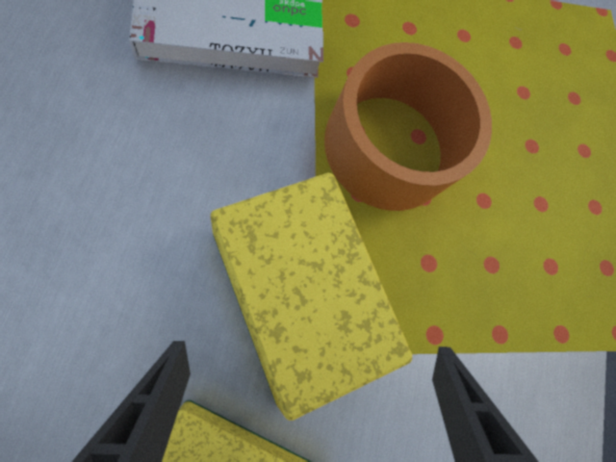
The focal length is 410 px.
- The sponge at <308, 294> and the spot at pixel <523, 312>: distance?
- Around 15.7 centimetres.
- The spot at pixel <475, 333> and the spot at pixel <389, 127>: distance?
- My estimate is 14.8 centimetres.
- Who is nearer to the camera, the sponge at <308, 294> or the spot at pixel <523, 312>?
- The sponge at <308, 294> is nearer.
